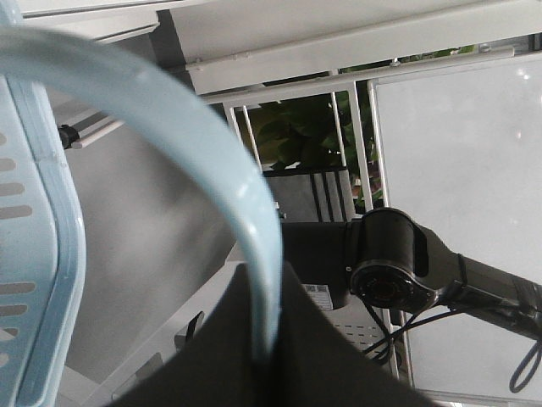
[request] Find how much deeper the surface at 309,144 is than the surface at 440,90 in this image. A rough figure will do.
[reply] roughly 0.70 metres
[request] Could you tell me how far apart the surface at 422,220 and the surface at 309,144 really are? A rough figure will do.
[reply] roughly 0.65 metres
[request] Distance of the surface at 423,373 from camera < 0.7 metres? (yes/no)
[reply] no
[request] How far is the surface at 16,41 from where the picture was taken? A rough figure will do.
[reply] roughly 0.08 metres
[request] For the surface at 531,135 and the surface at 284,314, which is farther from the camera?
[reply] the surface at 531,135
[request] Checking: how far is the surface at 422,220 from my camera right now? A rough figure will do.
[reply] roughly 1.18 metres
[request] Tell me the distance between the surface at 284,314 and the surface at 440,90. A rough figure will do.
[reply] roughly 1.05 metres
